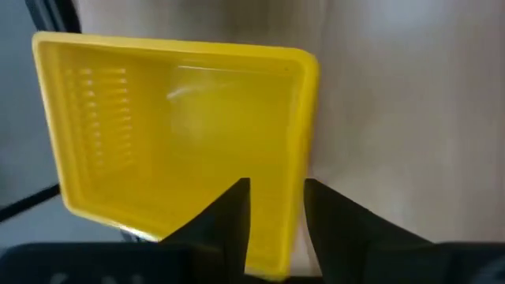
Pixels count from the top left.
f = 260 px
The yellow basket at (179, 115) closer than 300mm to the fingertips? (Y/N)
Answer: Y
